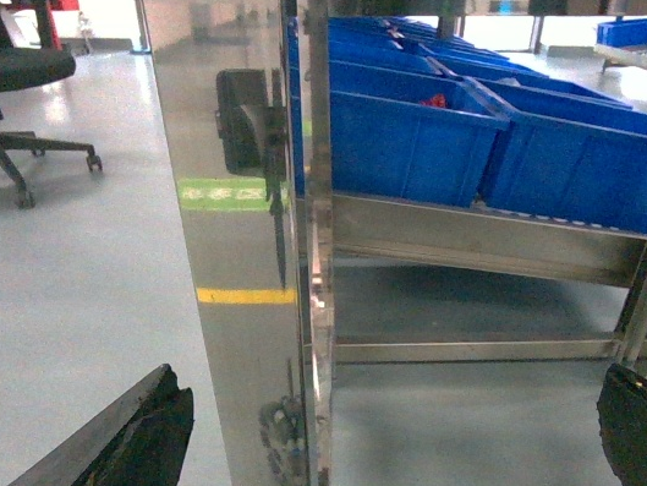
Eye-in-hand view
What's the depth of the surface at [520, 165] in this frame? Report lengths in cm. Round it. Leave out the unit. 83
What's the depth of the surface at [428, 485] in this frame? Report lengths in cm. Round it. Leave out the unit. 71
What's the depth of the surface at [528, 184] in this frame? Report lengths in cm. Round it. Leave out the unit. 85
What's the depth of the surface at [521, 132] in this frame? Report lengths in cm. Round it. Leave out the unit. 80
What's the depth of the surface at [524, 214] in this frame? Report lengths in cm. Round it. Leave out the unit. 87
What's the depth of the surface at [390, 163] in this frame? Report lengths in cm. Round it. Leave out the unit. 83
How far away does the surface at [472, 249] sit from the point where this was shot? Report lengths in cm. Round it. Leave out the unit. 85
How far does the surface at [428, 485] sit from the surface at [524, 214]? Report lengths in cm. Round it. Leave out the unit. 49
